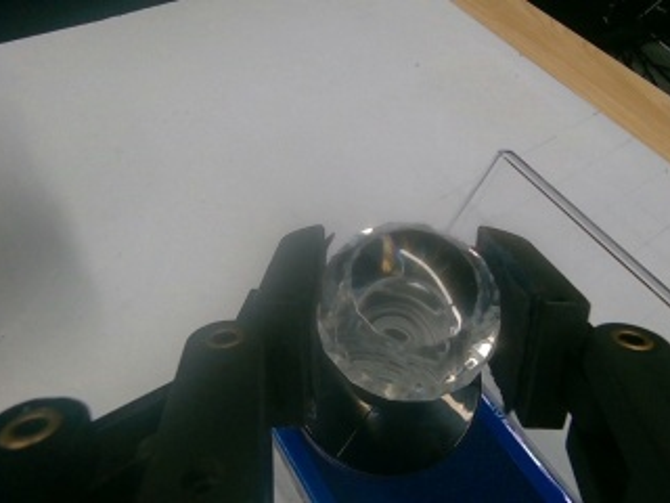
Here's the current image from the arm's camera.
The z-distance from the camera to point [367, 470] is 9.6 centimeters.
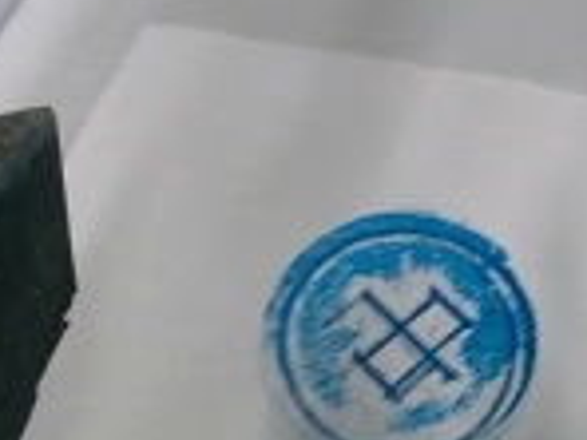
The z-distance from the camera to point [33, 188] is 8.7 centimeters.
